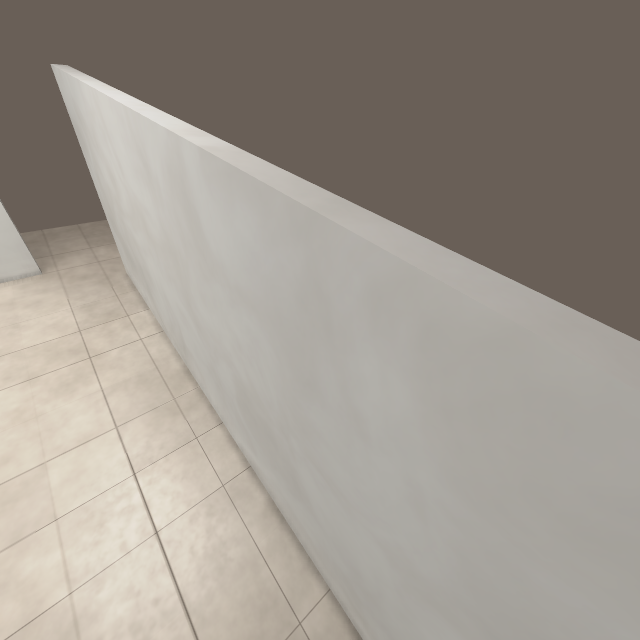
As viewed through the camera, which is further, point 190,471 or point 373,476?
point 190,471

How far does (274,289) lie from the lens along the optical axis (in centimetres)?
62.7

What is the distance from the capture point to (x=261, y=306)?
0.709 m

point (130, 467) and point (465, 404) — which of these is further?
point (130, 467)

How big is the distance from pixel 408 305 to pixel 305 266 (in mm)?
207

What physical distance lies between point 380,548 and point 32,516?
1.492 meters

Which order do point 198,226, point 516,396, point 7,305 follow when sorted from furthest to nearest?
point 7,305 > point 198,226 > point 516,396

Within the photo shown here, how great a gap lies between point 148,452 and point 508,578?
1594mm

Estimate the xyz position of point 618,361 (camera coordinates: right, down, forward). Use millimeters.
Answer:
(254, 35, 255)

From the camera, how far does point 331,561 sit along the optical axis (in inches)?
40.66

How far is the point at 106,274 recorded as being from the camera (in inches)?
101.50

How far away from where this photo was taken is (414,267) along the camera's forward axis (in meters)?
0.345

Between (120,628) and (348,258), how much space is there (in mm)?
1513

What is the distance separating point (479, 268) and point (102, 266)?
10.361 feet

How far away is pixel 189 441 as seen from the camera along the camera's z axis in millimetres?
1567

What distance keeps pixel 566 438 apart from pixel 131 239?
2108 mm

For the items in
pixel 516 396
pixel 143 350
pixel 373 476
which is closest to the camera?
pixel 516 396

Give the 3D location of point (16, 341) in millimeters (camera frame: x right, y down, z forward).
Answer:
(-1963, 139, 1938)

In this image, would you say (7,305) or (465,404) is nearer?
(465,404)

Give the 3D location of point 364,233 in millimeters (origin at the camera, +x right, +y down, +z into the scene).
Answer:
(59, -115, 399)

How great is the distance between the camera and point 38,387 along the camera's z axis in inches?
67.28

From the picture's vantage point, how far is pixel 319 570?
47.59 inches

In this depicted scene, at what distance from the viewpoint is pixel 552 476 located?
0.309 meters
